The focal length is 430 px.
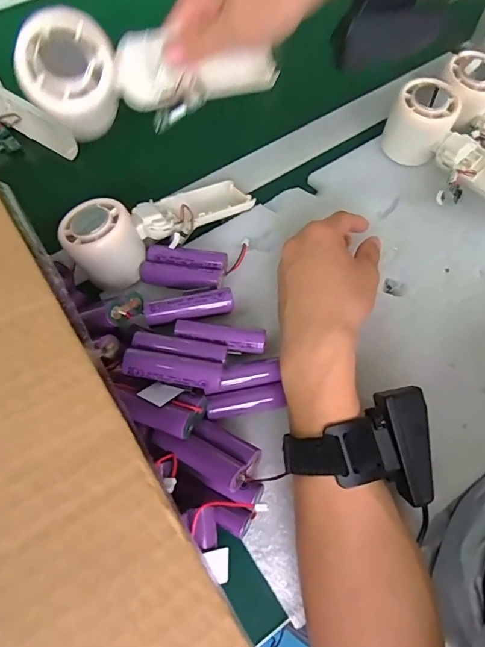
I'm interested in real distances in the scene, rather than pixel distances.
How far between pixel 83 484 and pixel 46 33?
0.855ft

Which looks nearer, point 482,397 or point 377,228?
point 482,397

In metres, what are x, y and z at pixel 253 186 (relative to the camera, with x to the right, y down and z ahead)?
(0.011, -0.135, 0.420)

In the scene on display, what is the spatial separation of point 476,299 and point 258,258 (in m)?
0.186

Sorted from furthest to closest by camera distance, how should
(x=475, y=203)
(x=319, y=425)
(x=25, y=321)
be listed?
(x=475, y=203)
(x=319, y=425)
(x=25, y=321)

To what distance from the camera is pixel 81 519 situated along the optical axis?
0.152 m

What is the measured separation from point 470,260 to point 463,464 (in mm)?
173

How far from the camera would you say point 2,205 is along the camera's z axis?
0.221 metres

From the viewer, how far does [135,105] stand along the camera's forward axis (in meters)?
0.295

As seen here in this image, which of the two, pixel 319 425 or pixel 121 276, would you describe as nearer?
pixel 319 425

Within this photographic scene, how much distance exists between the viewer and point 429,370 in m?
0.329

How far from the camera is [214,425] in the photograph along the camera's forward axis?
29.0 cm

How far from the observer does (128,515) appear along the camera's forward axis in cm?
15.4

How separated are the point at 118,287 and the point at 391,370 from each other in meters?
0.229

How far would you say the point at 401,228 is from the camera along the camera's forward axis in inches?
15.07

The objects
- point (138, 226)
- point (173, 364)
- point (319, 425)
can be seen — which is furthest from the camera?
point (138, 226)

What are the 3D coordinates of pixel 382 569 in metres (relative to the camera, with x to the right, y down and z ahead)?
(0.073, 0.129, 0.222)

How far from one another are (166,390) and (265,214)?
19.6 centimetres

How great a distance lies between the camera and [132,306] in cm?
30.9

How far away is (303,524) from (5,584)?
6.50 inches

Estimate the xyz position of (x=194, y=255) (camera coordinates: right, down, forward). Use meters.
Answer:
(-0.039, -0.056, 0.347)

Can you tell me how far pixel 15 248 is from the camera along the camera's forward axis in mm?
207
